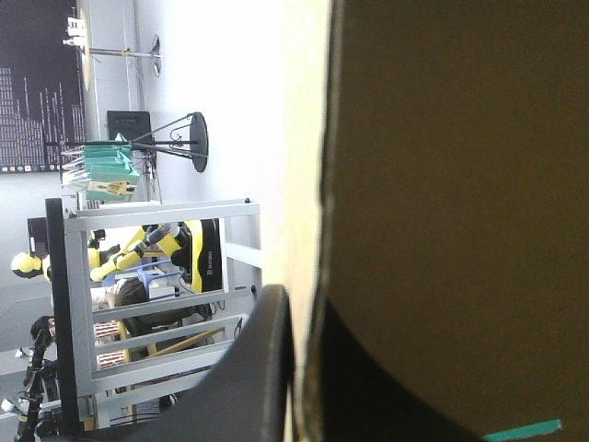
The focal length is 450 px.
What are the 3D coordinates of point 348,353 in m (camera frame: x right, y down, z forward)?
(0.010, 0.028, 0.081)

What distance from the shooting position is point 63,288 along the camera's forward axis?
1.173m

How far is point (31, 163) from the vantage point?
11.322 feet

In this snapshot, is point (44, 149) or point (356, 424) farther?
point (44, 149)

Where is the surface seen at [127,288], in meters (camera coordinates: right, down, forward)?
(-0.875, 0.486, 2.454)

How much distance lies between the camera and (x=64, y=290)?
117.4cm

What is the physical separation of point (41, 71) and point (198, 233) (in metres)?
2.166

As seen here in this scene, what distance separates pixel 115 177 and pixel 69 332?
4.853ft

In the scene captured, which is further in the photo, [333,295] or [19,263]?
[19,263]

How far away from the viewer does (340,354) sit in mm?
81

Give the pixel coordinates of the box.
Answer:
(459, 185)

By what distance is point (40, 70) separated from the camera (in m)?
3.456

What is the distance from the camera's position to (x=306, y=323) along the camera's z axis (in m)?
0.094

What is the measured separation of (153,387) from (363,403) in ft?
4.718

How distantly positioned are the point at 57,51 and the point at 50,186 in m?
1.034

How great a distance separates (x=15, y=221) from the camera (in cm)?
335.4

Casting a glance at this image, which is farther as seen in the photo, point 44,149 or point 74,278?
point 44,149

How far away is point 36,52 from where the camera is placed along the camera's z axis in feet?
11.273
